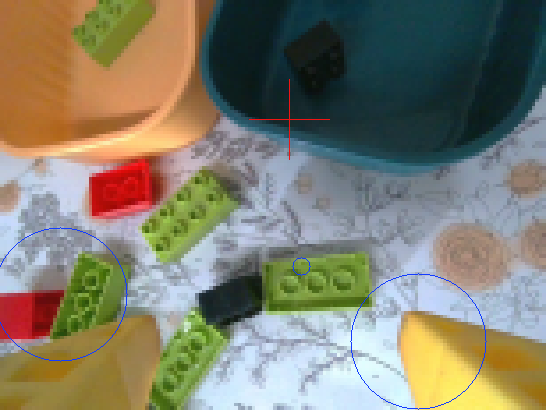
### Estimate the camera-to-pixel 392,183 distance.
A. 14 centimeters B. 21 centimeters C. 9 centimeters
B

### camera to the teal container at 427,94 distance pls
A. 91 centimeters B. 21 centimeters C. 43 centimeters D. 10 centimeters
B

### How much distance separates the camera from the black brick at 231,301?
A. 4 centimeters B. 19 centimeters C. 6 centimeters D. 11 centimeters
B

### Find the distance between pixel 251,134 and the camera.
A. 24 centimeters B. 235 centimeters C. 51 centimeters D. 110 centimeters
A

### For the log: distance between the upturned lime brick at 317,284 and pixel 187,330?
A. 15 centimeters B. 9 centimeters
B

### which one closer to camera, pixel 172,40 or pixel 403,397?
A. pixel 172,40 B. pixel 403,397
B

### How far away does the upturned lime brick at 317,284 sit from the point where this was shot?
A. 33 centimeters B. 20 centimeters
B

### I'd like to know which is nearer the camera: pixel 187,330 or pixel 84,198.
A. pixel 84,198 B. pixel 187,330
B

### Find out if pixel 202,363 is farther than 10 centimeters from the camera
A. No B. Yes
B

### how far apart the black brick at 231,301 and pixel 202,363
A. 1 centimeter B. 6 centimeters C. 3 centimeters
B

